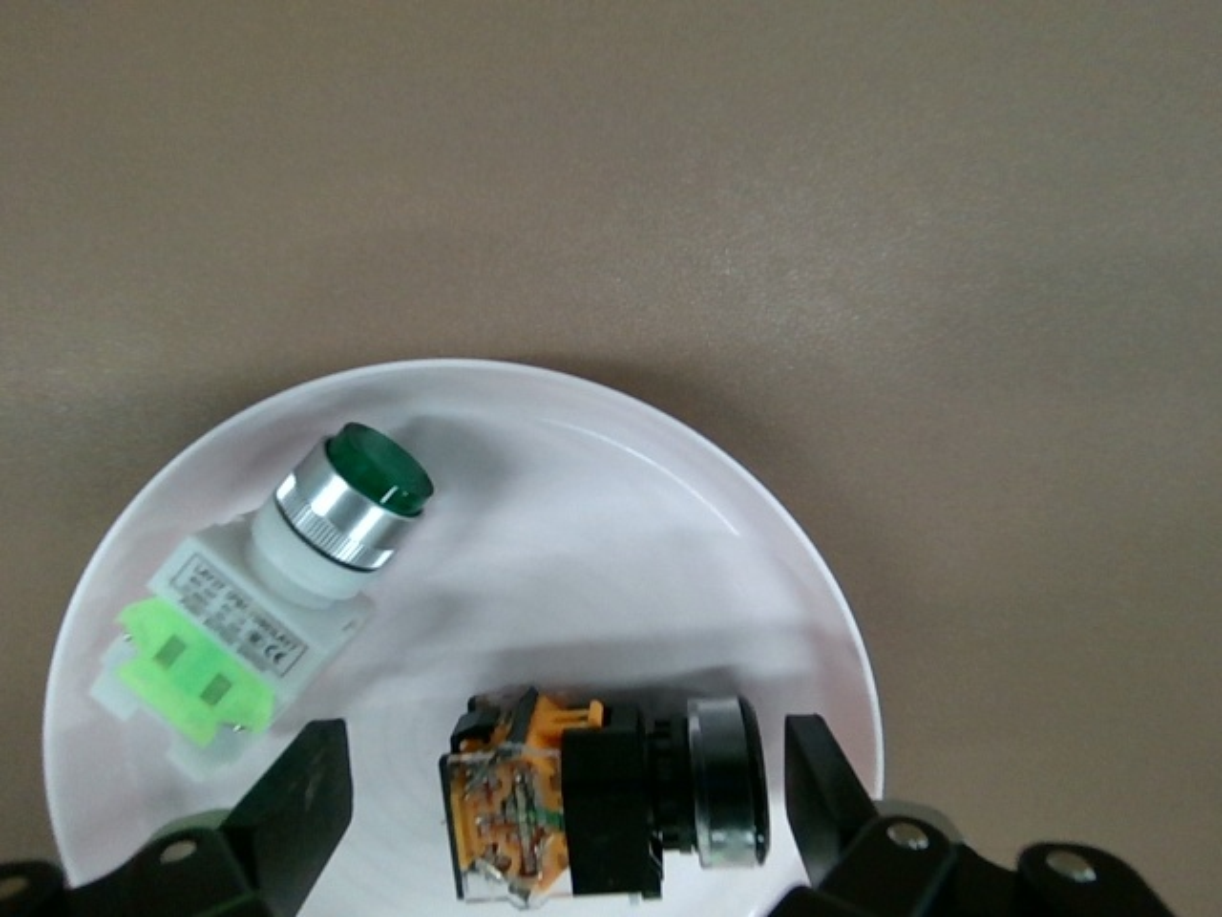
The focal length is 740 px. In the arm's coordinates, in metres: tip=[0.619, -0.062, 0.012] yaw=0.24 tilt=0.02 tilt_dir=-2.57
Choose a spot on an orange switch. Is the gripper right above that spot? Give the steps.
Orange switch: pixel (590, 795)
Where the gripper would land: (566, 730)
Offset right in the picture ~ 0.006 m
Offset up in the picture ~ -0.008 m
Picture right, in the arm's axes = (cos(yaw), sin(yaw)) = (cos(0.24), sin(0.24)) = (0.971, 0.238)
Picture up, in the arm's axes = (-sin(yaw), cos(yaw)) = (-0.238, 0.971)
Move = offset right * picture right + offset up * picture up = 0.006 * (0.971, 0.238) + (-0.008) * (-0.238, 0.971) = (0.008, -0.006) m
Target = tip + move = (0.619, -0.062) + (0.008, -0.006) = (0.627, -0.068) m
Length of the move = sqrt(0.008**2 + (-0.006)**2) = 0.010 m
Lined up (within 0.02 m)? 0.010 < 0.02, so yes
